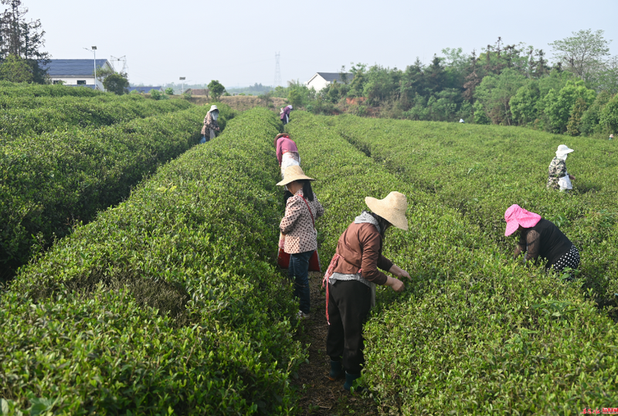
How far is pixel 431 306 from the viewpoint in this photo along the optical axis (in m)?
3.64

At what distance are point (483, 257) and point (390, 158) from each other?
9825mm

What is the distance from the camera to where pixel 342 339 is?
4203 mm

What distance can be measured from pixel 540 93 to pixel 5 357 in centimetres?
4417

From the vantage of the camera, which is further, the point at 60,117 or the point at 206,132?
the point at 206,132

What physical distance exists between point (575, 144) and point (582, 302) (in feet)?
63.4

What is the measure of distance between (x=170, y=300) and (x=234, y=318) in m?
0.60

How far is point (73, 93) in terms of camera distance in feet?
70.0

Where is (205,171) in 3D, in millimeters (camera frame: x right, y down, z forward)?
(-2066, -729, 7227)

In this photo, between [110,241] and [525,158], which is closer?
[110,241]

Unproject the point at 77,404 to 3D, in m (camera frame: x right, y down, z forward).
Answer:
(-1.19, 1.01, 1.87)

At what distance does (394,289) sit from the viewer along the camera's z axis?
383 centimetres

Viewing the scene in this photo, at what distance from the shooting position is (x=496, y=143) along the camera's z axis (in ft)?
61.0

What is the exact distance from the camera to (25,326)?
246cm

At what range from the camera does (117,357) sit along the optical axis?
223 cm

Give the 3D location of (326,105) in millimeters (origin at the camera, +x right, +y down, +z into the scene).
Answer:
(2340, -13780, 48938)

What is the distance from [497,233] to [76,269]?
7144mm

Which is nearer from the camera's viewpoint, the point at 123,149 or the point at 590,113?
the point at 123,149

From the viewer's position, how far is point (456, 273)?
13.4 ft

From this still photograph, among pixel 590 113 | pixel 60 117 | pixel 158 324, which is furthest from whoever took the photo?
pixel 590 113

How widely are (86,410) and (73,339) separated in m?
0.62

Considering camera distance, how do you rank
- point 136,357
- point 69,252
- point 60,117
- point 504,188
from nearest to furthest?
point 136,357 → point 69,252 → point 504,188 → point 60,117

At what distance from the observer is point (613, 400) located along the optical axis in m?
2.27
